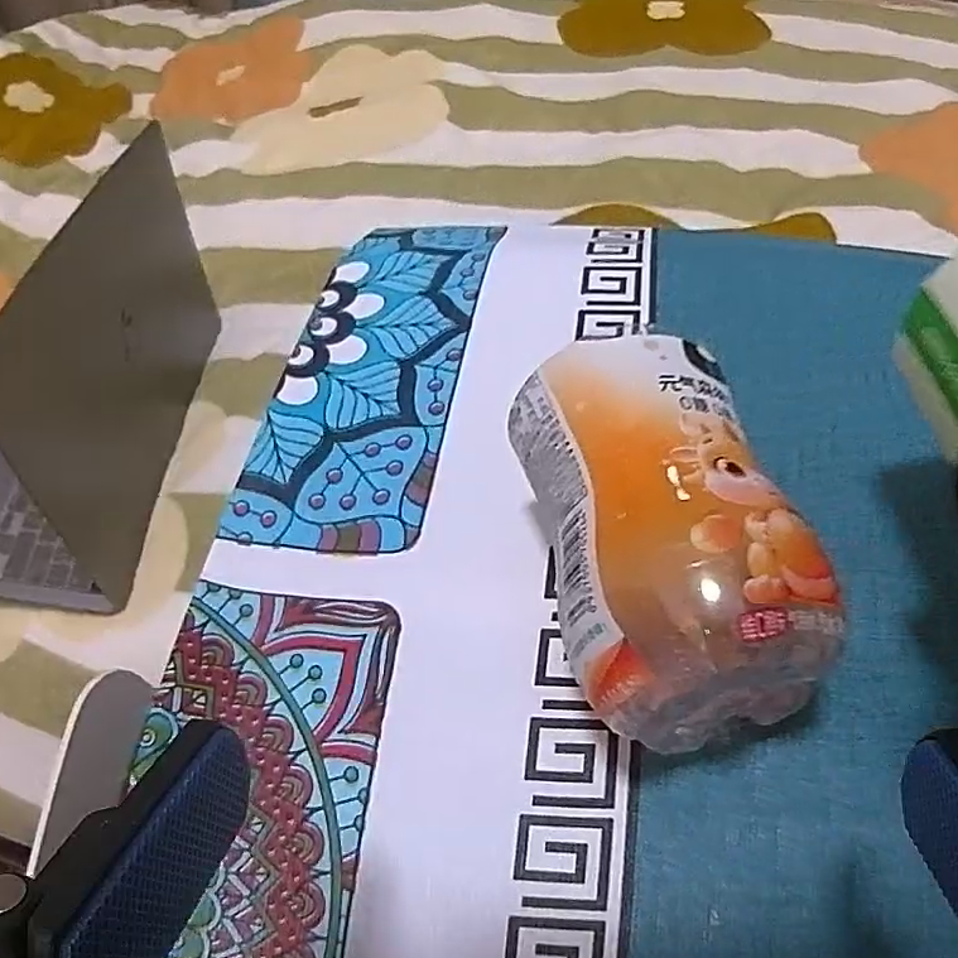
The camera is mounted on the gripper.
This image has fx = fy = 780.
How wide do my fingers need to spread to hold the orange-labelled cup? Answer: A gripper closing on the orange-labelled cup needs an opening of about 51 mm.
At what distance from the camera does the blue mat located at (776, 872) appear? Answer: The range from the camera to the blue mat is 164 mm.
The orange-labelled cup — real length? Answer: The physical length of the orange-labelled cup comes to roughly 94 mm.
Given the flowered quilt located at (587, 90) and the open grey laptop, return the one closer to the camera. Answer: Of the flowered quilt and the open grey laptop, the lower depth value goes to the open grey laptop.
